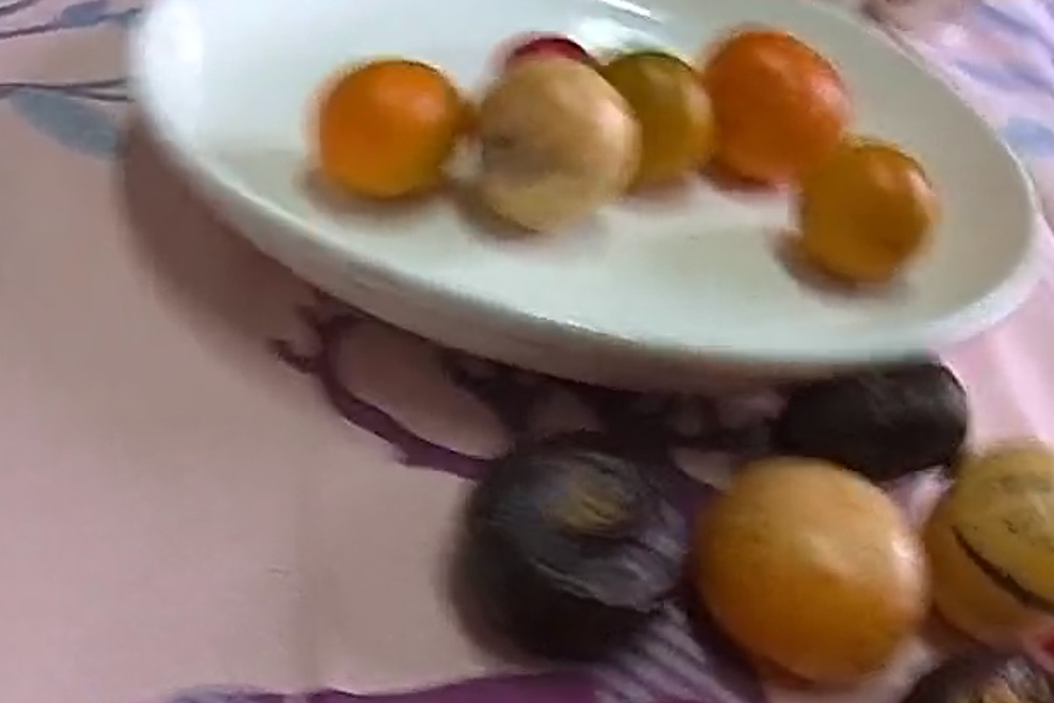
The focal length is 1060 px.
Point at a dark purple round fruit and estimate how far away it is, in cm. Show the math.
Location: (575, 533)
Edges: (461, 547), (686, 547)
Apparent span = 686 - 461 = 225 px
Physical span: about 3.9 cm
Depth = focal length * physical span / apparent span = 1060 * 3.9 / 225 = 18.4 cm
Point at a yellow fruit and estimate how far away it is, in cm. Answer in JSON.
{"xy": [805, 557], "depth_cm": 17.4}
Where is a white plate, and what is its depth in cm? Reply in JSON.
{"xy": [671, 293], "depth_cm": 24.9}
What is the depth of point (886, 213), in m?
0.244
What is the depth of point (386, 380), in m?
0.223
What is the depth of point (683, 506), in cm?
21.2
